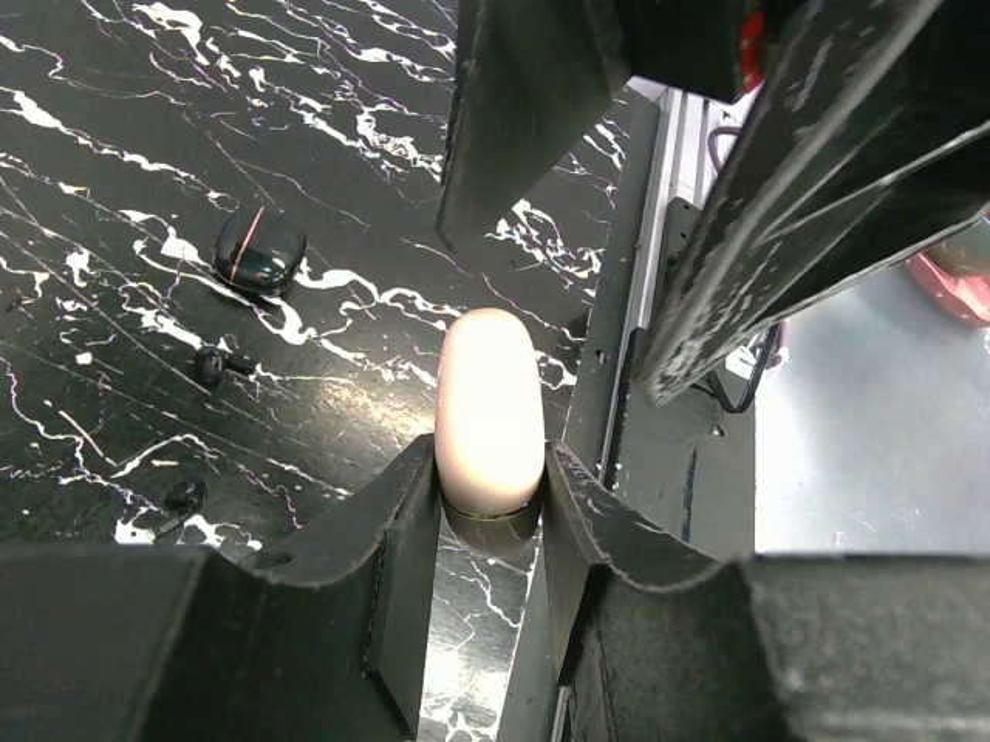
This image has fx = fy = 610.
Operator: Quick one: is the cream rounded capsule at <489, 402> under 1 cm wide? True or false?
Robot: False
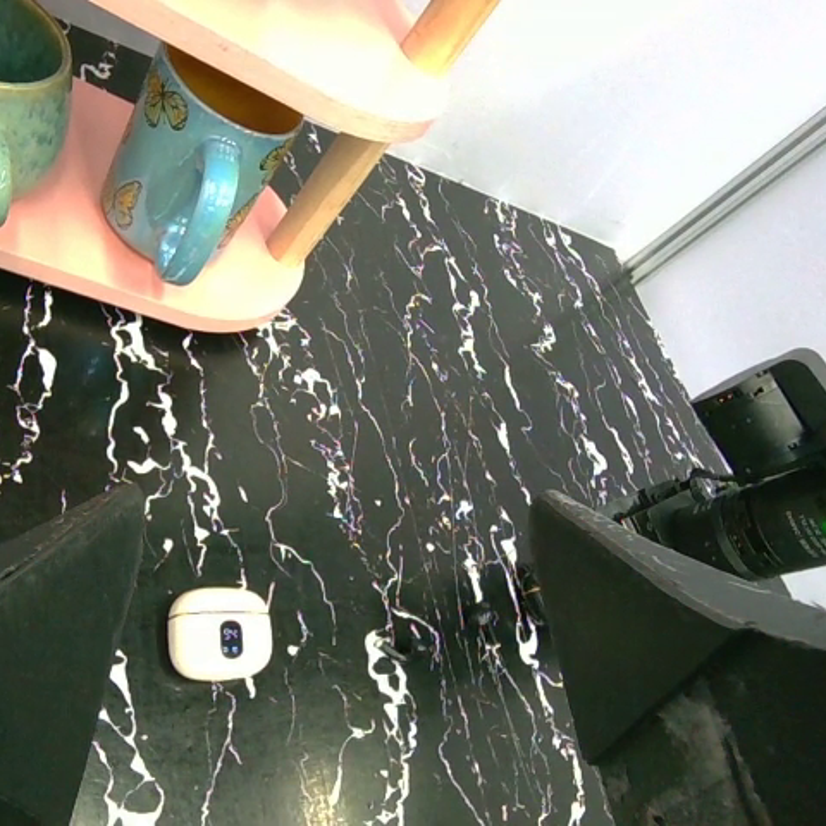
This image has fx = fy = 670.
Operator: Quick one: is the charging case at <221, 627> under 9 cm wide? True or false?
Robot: True
